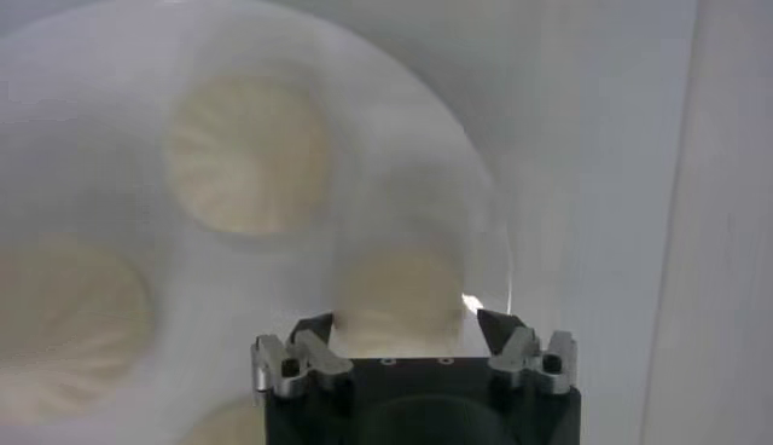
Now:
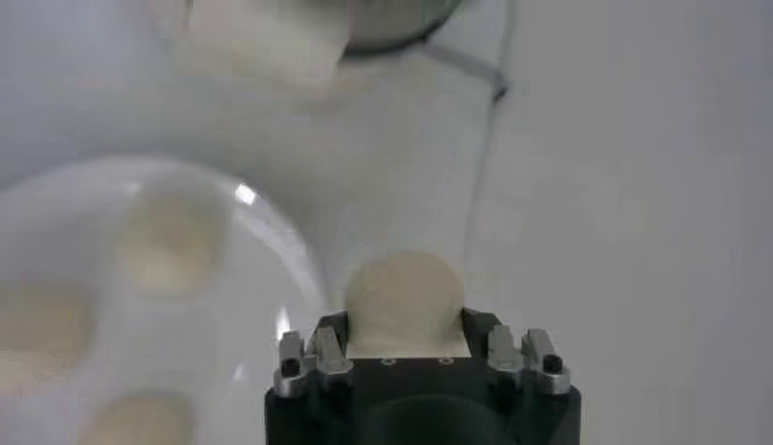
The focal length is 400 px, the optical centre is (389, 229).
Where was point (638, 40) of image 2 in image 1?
out of view
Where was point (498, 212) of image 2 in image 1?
[734, 68]
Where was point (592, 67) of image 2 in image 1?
out of view
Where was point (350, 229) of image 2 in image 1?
[523, 111]
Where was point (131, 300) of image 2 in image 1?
[208, 253]
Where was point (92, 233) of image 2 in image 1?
[127, 145]
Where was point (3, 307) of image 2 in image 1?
[14, 280]
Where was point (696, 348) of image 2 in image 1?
out of view
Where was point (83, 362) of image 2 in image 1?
[155, 356]
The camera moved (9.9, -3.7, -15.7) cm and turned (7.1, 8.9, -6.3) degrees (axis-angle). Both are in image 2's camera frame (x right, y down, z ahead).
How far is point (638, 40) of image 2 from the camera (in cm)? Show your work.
Same point in image 1: out of view, so can't triangulate
Depth by eye ≈ 66.2 cm
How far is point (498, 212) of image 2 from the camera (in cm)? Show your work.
Same point in image 1: (734, 68)
Lens distortion: small
With the camera's turn undone = (734, 68) rotated by (-7.1, -8.9, 6.3) degrees = (639, 167)
Disparity in x = 639 − 498 = 141 px
Pixels from centre = 639 − 389 = 250 px
Depth = (focal length × move right − pixels from centre × move ahead) / disparity = (400 × 9.9 − 250 × (-15.7)) / 141 = (3960 − (-3925)) / 141 = 7885 / 141 = 55.9 cm
